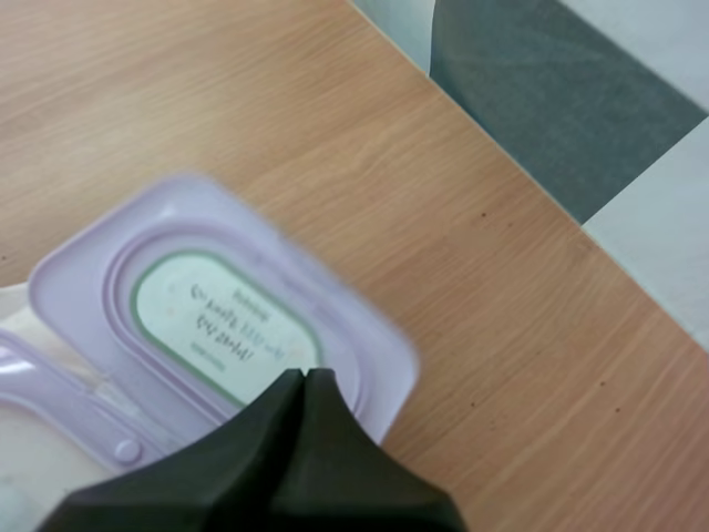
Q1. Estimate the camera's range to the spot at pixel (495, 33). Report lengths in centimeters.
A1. 24.2

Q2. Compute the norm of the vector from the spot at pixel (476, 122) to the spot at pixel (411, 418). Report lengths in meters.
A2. 0.188

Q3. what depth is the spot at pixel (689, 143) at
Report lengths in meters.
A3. 0.197

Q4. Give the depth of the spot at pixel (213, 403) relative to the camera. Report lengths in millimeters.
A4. 173

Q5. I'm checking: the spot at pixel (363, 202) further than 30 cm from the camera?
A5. No

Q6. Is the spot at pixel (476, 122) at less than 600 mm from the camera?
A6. Yes

